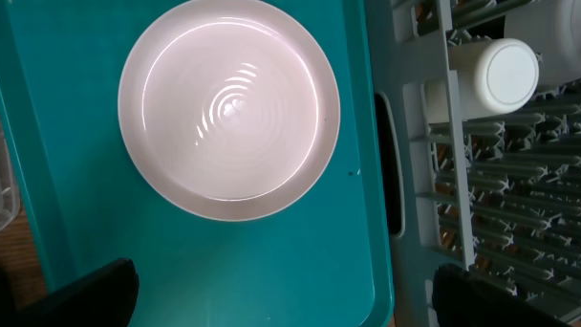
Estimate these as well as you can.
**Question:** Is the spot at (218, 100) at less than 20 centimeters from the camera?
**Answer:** no

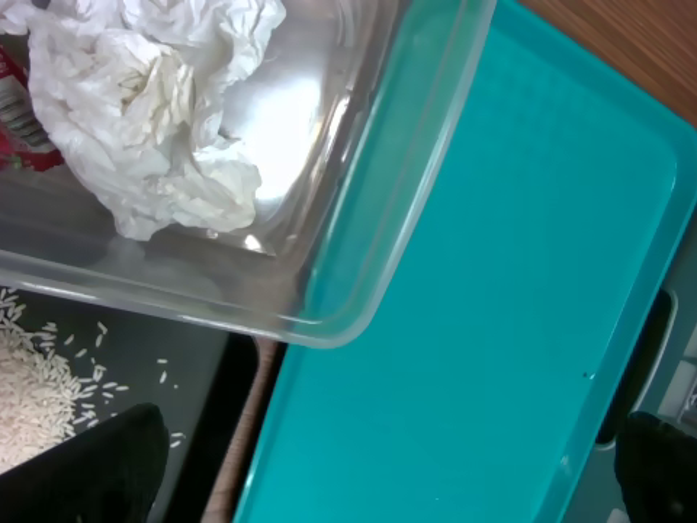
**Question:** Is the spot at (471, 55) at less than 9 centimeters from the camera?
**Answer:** no

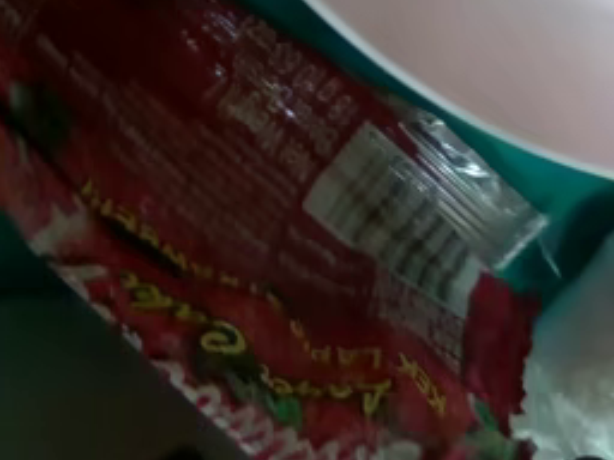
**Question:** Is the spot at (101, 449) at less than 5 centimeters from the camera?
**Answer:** no

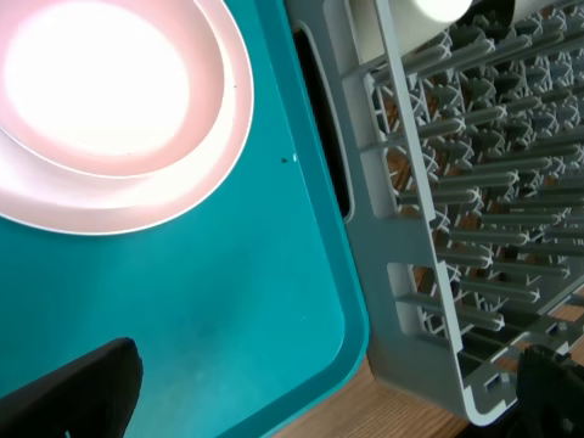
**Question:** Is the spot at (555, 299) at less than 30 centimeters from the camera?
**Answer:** no

